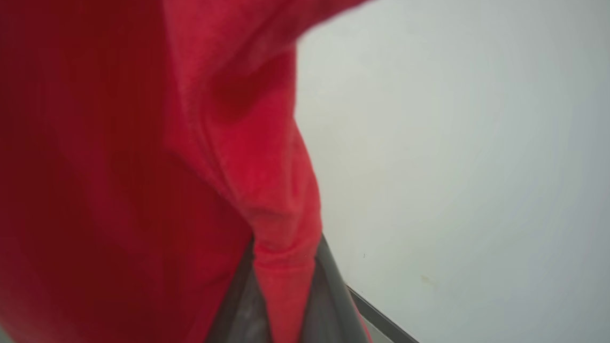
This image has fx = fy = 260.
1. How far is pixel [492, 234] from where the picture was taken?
0.365 meters
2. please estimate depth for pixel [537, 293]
0.338 meters
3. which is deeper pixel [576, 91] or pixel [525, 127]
pixel [525, 127]
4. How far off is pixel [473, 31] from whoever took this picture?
0.325 meters
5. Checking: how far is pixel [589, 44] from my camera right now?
0.253 meters
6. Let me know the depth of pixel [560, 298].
0.319 meters
